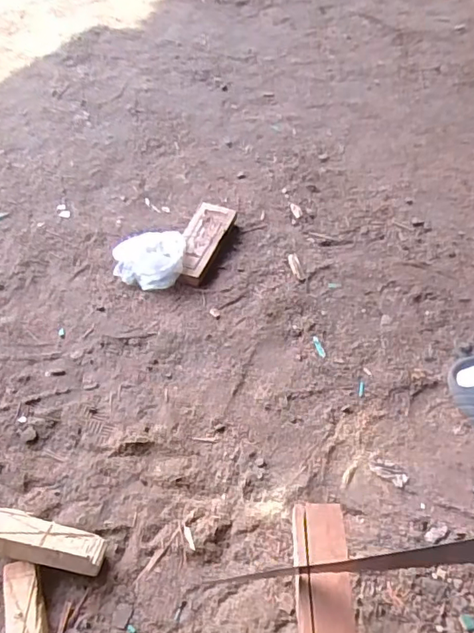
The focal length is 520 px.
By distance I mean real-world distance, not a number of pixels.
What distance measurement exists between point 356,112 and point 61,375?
2.648 ft

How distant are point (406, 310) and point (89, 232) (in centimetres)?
50.9

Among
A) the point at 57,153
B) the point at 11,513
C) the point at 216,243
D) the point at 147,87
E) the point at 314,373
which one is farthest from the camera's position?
the point at 147,87

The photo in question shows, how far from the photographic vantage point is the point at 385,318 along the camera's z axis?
769mm

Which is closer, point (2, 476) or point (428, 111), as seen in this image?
point (2, 476)

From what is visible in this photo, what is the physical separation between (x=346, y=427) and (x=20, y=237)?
1.875ft

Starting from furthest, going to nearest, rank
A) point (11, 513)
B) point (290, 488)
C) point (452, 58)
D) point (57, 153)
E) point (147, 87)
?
point (452, 58) > point (147, 87) > point (57, 153) > point (290, 488) > point (11, 513)

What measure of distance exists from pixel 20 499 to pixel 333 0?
139.4cm

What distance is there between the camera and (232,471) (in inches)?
24.11

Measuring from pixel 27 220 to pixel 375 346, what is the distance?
0.579 m

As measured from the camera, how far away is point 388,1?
1.378 meters

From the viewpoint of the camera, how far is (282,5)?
53.29 inches

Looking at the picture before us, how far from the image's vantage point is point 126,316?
2.433 feet

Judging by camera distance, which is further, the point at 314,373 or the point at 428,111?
the point at 428,111

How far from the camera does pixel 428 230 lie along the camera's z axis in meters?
0.890

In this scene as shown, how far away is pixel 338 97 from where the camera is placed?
1.139 metres

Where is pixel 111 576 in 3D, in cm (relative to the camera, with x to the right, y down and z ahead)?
(-13.3, 27.6, 52.2)

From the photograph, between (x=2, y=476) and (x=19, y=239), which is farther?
(x=19, y=239)

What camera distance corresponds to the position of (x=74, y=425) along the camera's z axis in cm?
62.5

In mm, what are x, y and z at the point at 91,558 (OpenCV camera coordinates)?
(-150, 249, 505)

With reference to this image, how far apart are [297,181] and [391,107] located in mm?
327

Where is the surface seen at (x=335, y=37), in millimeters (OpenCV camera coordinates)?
(230, -650, 1291)

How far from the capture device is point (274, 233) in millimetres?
867
